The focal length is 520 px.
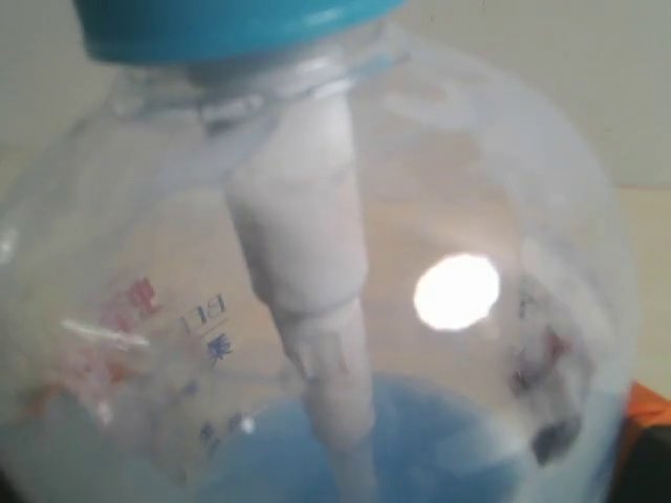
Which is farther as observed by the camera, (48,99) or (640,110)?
(48,99)

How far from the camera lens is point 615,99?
0.299 m

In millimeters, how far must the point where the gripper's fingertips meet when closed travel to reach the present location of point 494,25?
255

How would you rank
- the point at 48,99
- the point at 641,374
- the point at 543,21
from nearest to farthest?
the point at 641,374
the point at 543,21
the point at 48,99

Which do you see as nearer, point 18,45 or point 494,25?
point 494,25

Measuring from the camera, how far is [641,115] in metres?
0.299

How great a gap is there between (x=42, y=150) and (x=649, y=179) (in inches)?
22.64

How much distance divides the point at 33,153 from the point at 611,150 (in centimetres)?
57.0

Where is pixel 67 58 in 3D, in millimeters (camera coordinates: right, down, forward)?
(-240, -155, 469)

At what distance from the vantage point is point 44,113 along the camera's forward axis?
0.533 m

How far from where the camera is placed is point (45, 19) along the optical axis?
0.452 m

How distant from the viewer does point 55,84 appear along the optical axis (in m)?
0.499

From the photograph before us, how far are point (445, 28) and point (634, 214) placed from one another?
156 mm

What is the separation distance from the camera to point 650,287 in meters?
0.252

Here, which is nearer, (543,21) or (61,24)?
(543,21)

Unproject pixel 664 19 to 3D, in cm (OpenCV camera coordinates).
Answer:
(16.9, -10.8, 26.6)

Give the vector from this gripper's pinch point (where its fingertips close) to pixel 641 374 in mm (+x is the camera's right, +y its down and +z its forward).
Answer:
(124, 25, 93)

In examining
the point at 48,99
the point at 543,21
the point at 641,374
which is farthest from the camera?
the point at 48,99

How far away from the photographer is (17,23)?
0.470 m

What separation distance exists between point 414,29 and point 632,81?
128mm

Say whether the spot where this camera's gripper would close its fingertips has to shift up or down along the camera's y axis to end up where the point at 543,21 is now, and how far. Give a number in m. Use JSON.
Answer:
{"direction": "up", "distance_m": 0.150}

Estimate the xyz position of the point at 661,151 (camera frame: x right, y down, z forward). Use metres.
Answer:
(0.191, -0.046, 0.306)

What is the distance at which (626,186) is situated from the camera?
32.6 cm

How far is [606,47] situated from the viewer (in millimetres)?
285

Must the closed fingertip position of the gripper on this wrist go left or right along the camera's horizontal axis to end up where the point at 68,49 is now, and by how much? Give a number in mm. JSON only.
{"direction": "left", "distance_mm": 237}

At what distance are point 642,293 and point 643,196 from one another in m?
0.090

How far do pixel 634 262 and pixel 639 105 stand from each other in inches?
3.68
